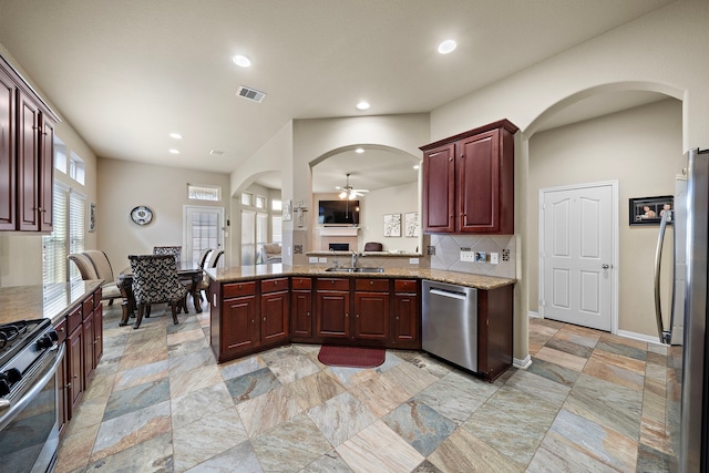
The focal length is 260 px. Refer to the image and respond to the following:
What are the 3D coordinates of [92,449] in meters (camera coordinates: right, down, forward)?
(-1.62, 1.32, 1.62)

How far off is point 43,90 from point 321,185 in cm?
575

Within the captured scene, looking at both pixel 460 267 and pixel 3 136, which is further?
pixel 460 267

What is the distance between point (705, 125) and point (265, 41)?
3197 mm

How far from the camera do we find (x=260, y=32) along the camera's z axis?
2105 millimetres

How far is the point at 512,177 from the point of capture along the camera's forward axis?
258 cm

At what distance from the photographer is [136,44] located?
2.22 m

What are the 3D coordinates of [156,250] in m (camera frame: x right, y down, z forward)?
(-4.10, 0.30, 5.43)

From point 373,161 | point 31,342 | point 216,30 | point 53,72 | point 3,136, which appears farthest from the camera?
point 373,161

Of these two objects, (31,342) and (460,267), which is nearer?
(31,342)

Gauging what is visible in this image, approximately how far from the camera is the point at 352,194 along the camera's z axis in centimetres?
728

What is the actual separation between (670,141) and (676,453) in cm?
346

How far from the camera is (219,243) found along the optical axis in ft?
22.2

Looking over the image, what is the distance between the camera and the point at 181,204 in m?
6.31

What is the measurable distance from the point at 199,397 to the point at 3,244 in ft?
7.54

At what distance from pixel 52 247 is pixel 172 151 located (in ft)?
7.97

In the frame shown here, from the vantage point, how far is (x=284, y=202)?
3.85 metres

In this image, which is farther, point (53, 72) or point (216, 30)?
point (53, 72)

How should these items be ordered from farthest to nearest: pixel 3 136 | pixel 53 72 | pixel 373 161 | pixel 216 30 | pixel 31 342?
pixel 373 161
pixel 53 72
pixel 216 30
pixel 3 136
pixel 31 342

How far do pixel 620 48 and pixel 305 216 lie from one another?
11.2ft

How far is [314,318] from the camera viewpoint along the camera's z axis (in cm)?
307

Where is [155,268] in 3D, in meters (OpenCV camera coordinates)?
(-2.80, 0.45, 3.68)

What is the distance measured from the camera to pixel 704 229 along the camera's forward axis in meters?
1.13
